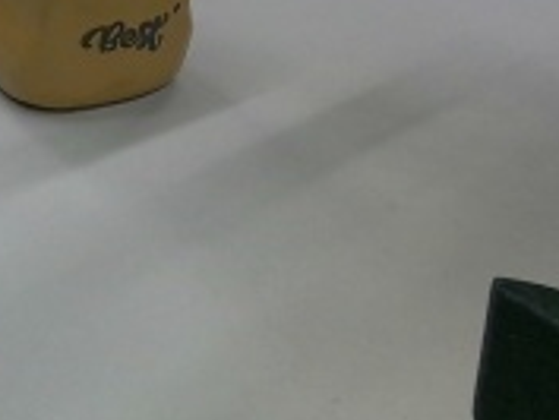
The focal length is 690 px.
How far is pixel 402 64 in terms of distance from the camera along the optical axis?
34.9 cm

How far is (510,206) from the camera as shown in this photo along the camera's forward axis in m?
0.286

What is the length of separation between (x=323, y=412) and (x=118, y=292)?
0.068 metres

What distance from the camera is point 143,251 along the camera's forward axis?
21.3 cm

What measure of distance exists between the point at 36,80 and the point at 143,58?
0.040 meters

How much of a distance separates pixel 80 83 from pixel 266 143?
0.247 ft

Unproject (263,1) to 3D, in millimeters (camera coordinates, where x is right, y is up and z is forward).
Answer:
(-10, 105, 362)

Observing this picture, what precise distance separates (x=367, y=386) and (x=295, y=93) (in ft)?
0.484

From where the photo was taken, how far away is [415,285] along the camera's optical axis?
9.33 inches

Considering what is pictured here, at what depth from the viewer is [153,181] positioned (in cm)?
23.9

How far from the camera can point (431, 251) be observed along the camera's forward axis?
0.828 feet

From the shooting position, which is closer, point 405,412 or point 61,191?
point 405,412

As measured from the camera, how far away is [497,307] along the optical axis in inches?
3.80

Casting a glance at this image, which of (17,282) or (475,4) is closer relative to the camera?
(17,282)

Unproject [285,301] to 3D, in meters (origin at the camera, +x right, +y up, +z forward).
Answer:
(0.001, -0.029, 0.215)

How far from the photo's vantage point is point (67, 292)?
0.192 meters

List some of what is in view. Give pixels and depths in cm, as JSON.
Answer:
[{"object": "tan holder", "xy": [90, 7], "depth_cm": 22.5}]

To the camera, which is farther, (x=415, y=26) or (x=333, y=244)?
(x=415, y=26)
